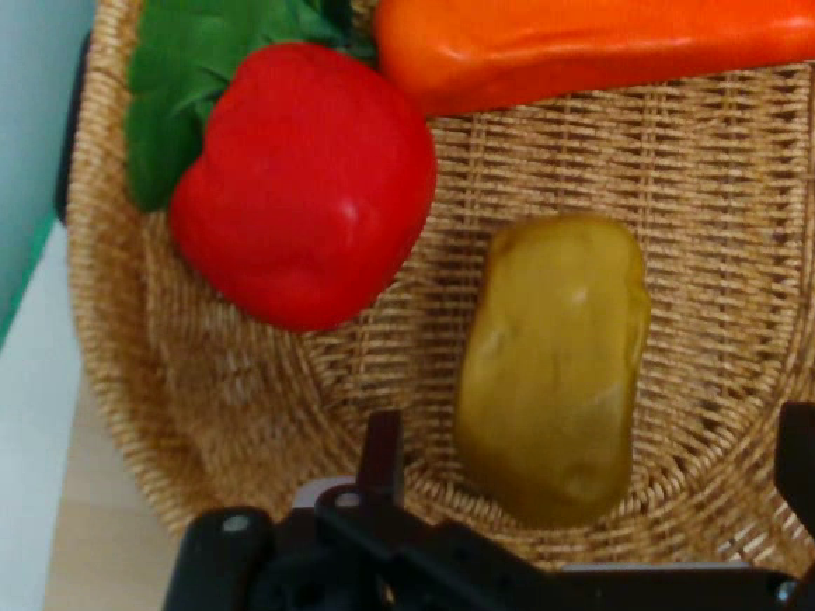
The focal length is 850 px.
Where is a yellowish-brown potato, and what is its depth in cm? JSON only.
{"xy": [557, 367], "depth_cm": 23.4}
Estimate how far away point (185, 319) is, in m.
0.26
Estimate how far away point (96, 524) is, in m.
0.28
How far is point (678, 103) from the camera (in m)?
0.30
